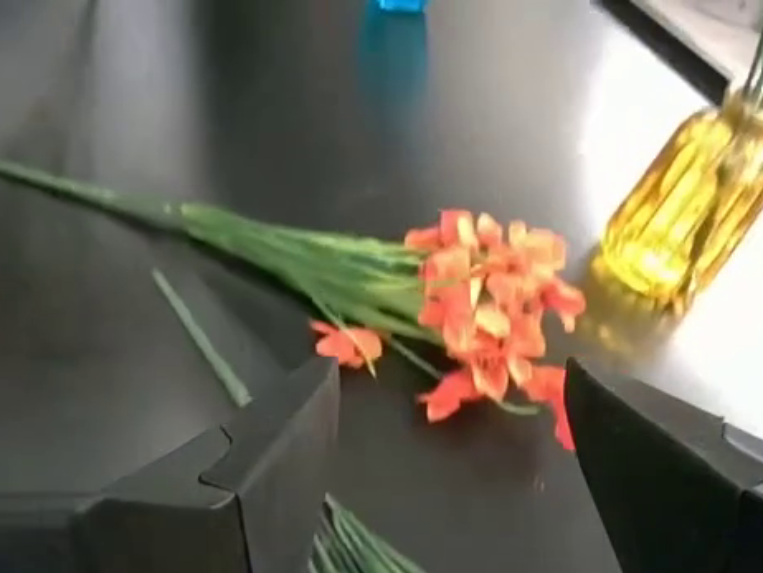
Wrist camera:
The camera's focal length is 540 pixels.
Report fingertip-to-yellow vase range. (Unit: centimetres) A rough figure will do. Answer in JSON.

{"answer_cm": 20}

